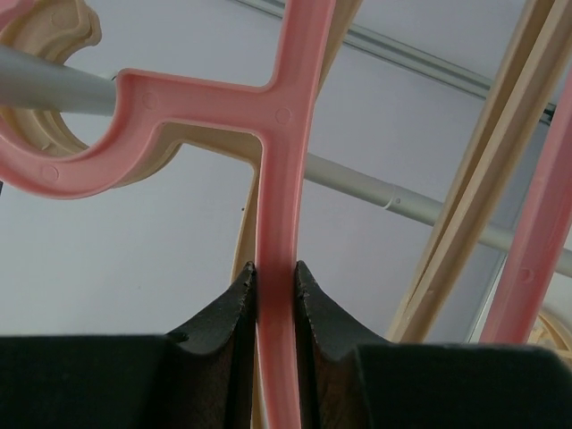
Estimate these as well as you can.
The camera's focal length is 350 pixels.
**Question:** Checking: how far is pixel column 268, row 266 from my camera right now, in cm? Number only.
**Answer:** 13.6

**Question:** Distance, pixel column 268, row 266 to pixel column 252, row 274, in cm? Number only.
**Answer:** 1.4

**Question:** For this image, determine the depth of pixel column 252, row 274. In cm, please. Number only.
**Answer:** 12.3

**Question:** Which has the lower depth value, pixel column 46, row 74 or pixel column 357, row 161?
**Answer:** pixel column 46, row 74

**Question:** What's the camera's distance to pixel column 12, row 115, in cm? Number only.
**Answer:** 14.4

